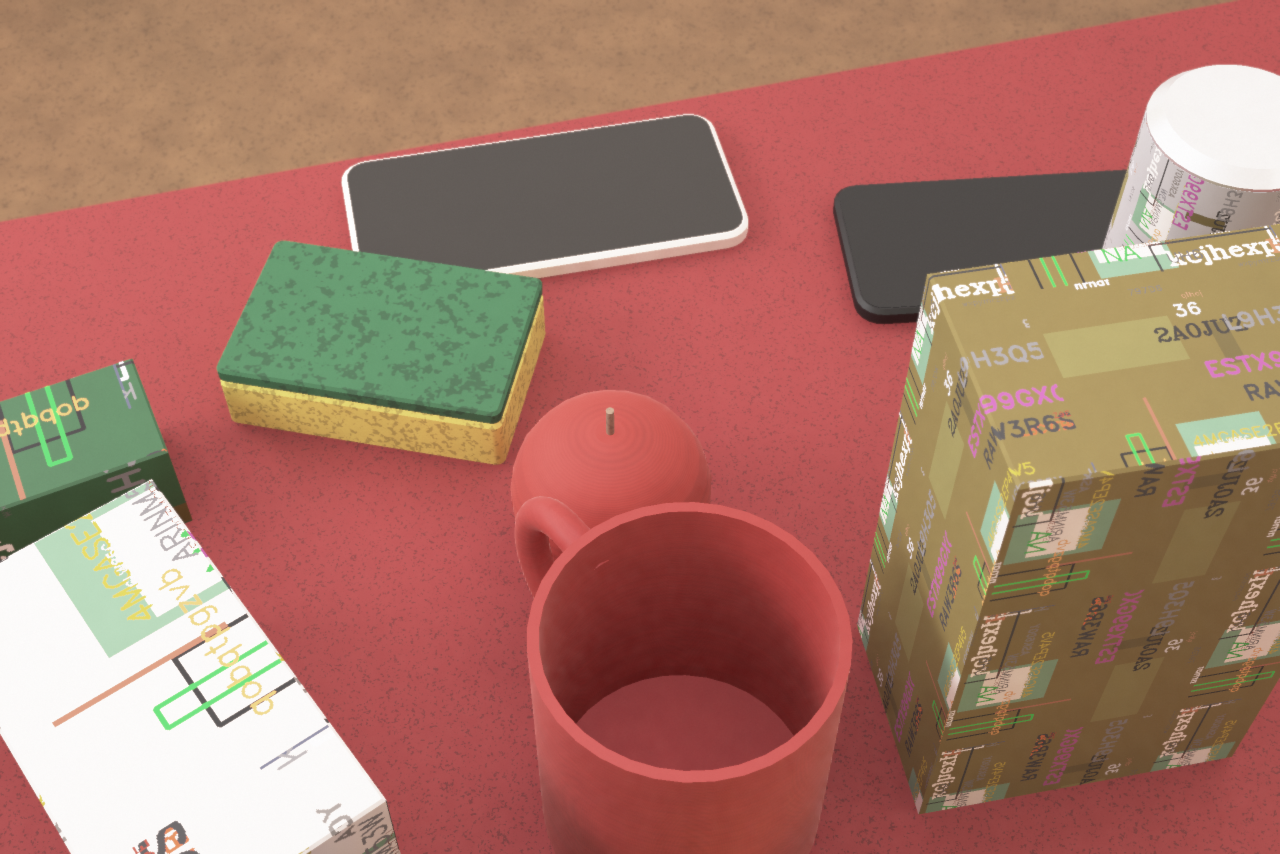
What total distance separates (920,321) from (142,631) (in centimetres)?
21.4

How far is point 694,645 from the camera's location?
49.1 cm

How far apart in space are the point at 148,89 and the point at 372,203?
1632 millimetres

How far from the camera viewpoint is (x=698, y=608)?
0.475m

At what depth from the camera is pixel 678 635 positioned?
48.7cm

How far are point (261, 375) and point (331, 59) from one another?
5.613 ft

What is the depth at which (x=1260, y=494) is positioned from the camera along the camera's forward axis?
37.7 cm

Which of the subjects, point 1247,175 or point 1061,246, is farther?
point 1061,246

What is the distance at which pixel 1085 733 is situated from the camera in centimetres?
45.9

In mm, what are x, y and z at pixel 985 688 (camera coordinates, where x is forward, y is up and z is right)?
(426, -68, 89)

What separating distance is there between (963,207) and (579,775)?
1.016 ft

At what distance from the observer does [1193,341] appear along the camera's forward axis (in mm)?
382

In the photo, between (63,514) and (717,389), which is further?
(717,389)

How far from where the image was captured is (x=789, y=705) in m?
0.485

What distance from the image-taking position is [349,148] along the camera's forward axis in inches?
81.17

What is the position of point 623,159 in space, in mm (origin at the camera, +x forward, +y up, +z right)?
(644, 105, -6)

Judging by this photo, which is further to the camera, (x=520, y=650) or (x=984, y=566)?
(x=520, y=650)
